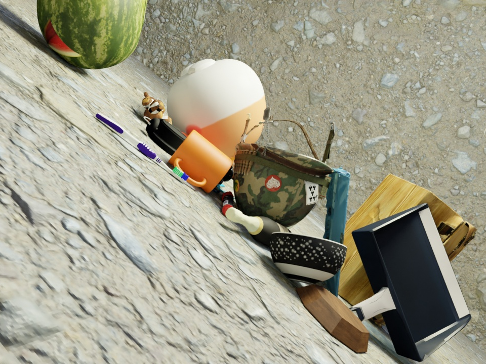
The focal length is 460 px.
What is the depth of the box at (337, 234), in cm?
89.2
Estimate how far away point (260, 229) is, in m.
0.782
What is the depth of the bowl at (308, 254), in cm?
73.7
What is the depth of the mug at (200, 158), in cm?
85.4
